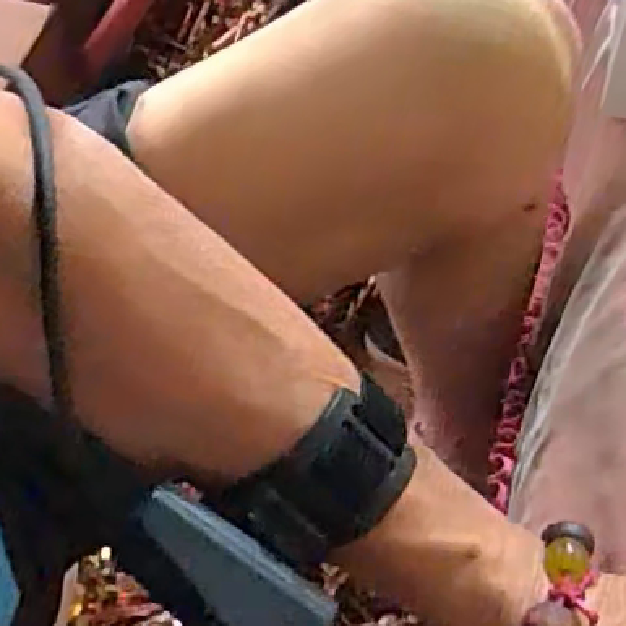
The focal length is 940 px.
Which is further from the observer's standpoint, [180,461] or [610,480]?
[610,480]

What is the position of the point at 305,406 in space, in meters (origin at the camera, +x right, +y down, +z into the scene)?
(-0.002, 0.029, 0.292)

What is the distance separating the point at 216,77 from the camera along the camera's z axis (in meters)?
0.405

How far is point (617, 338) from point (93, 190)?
263 mm

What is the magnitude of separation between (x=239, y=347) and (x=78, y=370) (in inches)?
1.90

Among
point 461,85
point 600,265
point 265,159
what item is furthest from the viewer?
point 600,265

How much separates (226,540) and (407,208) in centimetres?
18.3

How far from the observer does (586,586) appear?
0.305 m

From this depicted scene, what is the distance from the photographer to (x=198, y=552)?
283mm

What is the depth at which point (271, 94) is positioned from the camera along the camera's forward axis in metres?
0.400

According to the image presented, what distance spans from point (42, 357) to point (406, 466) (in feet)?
0.386

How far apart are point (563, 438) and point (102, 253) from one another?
0.806 ft

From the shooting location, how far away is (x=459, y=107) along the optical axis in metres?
0.378

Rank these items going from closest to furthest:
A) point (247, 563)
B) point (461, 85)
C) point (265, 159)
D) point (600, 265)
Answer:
point (247, 563), point (461, 85), point (265, 159), point (600, 265)

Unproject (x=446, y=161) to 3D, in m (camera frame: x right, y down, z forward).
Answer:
(0.057, -0.064, 0.393)

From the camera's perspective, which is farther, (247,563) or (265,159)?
(265,159)

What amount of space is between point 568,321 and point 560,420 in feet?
0.225

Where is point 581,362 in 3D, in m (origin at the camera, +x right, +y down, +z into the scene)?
(0.128, 0.024, 0.443)

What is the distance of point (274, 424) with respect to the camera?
0.290m

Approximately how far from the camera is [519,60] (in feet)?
1.184

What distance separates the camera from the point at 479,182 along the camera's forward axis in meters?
0.396

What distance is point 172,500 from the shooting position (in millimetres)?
284
